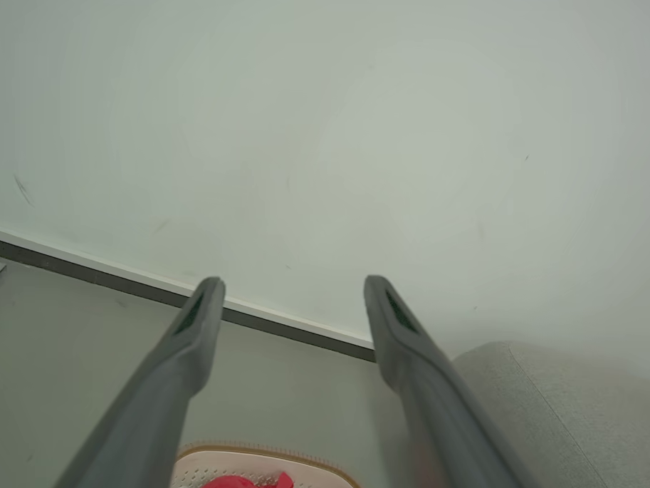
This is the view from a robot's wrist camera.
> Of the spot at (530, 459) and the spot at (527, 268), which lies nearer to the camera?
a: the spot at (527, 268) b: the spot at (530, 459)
b
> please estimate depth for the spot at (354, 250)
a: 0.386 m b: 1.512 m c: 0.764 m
c
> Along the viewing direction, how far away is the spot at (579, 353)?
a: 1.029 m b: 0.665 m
a
